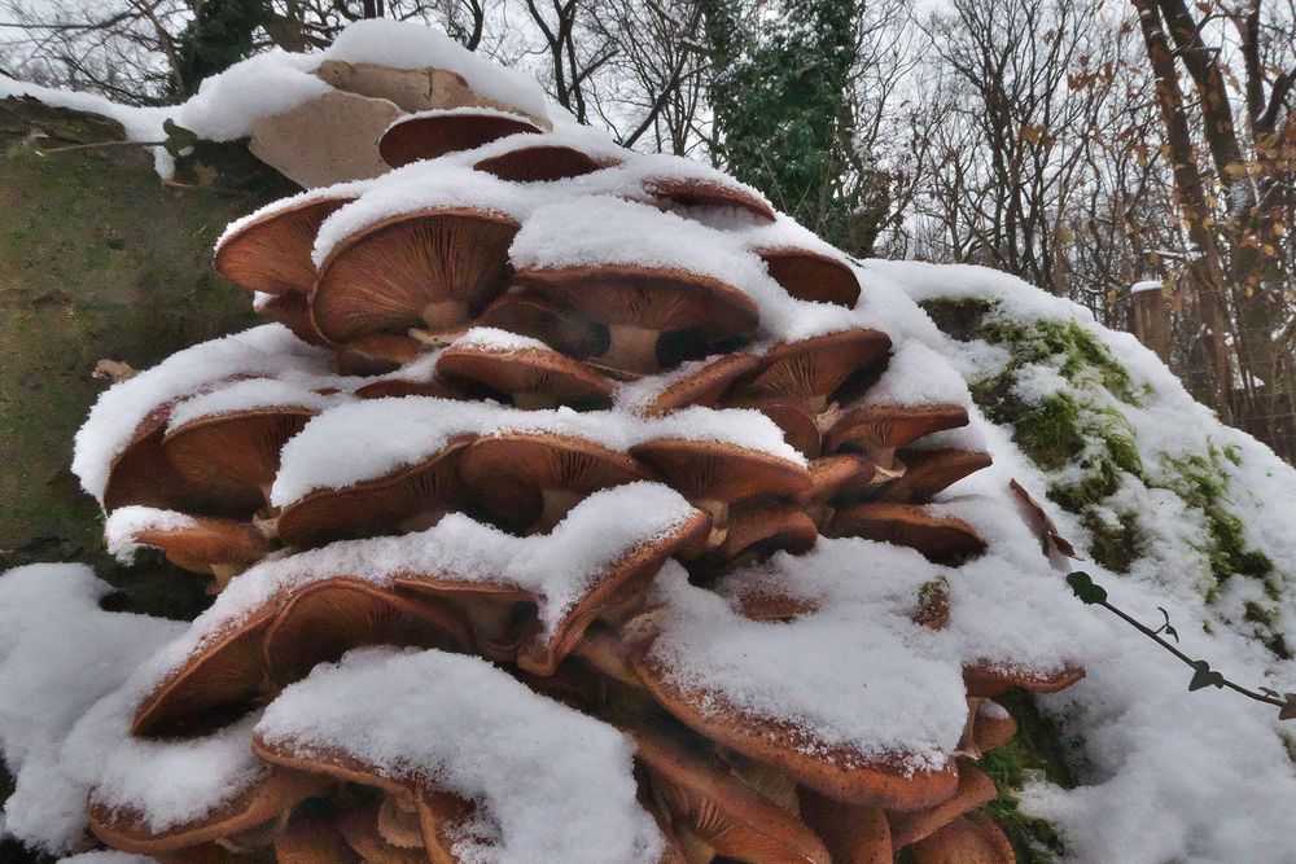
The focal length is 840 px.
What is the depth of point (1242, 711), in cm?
29.6
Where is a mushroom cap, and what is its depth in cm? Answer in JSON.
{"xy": [795, 753], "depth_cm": 20.0}
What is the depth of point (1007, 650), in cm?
24.9
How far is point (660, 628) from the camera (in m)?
0.23
